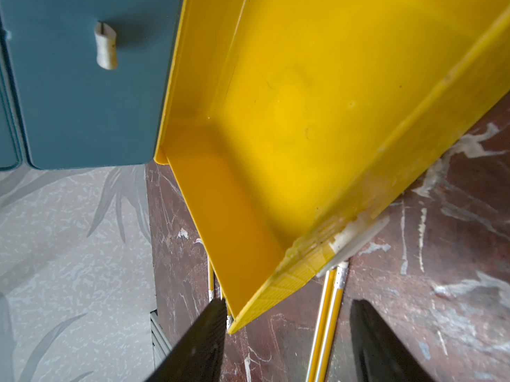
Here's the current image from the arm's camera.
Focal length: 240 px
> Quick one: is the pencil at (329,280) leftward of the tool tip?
Nope.
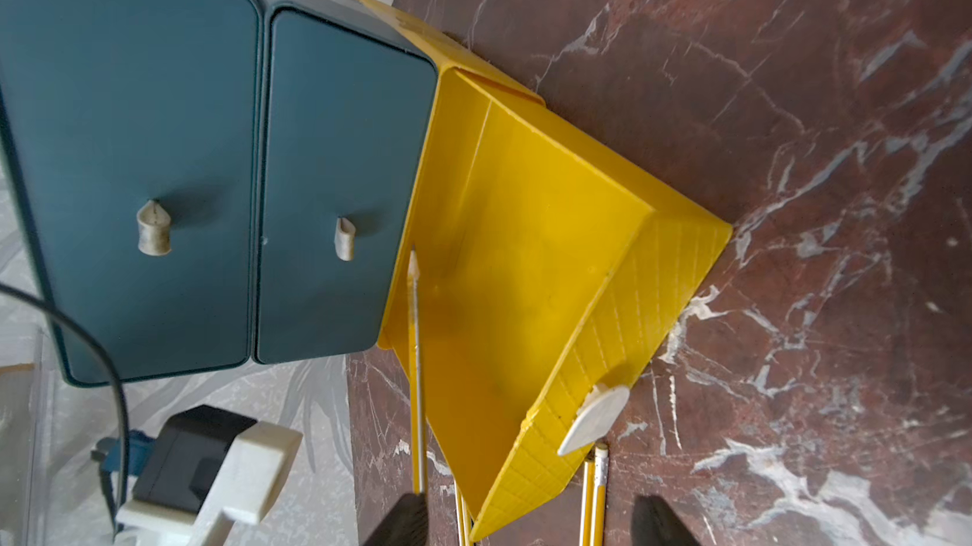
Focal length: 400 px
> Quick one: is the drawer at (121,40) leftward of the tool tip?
Yep.
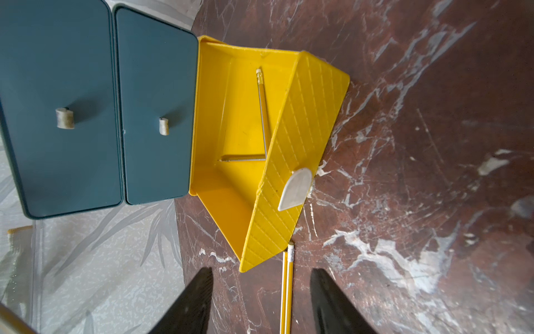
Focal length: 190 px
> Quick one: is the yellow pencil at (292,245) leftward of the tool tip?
Nope.
